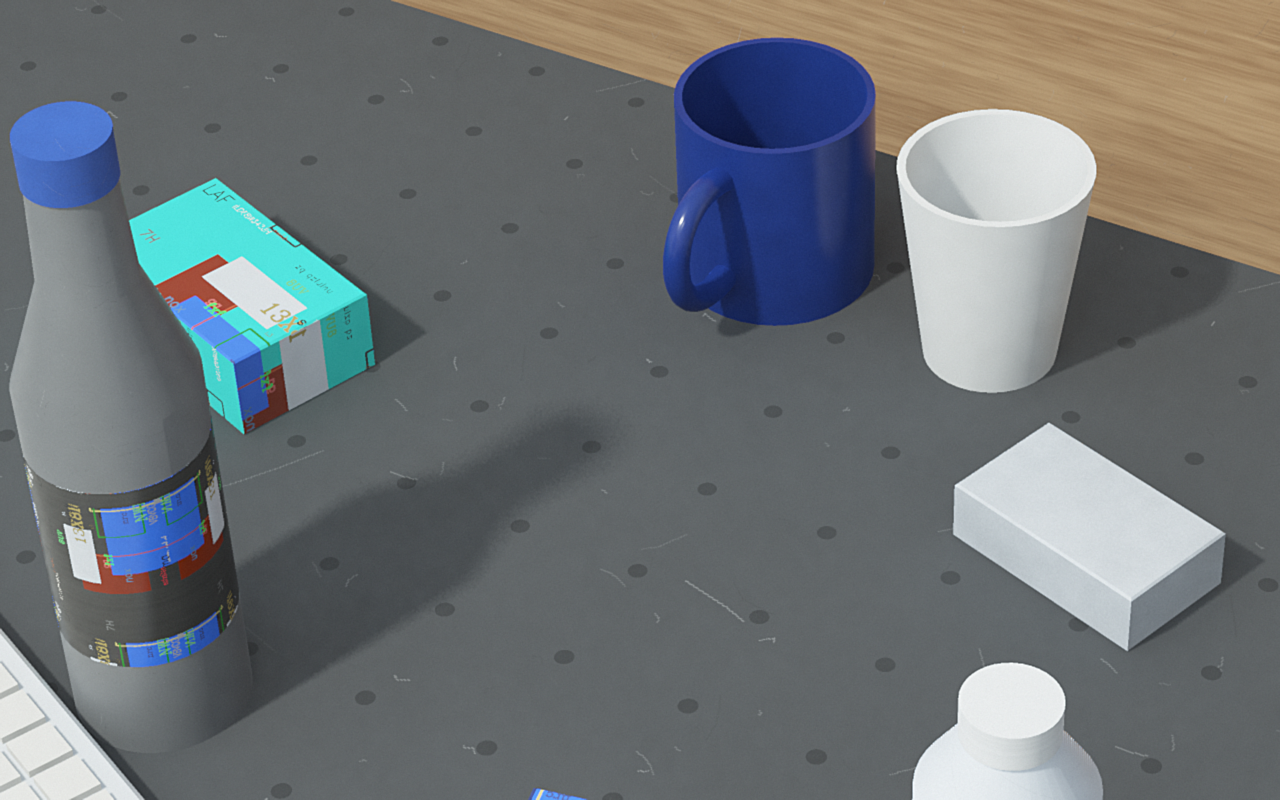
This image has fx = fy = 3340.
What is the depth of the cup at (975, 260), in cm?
122.1
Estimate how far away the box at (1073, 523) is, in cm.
115.8
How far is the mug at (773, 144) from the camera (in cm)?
127.3
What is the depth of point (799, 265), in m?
1.25
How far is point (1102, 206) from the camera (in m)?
1.50
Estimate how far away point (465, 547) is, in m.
1.18
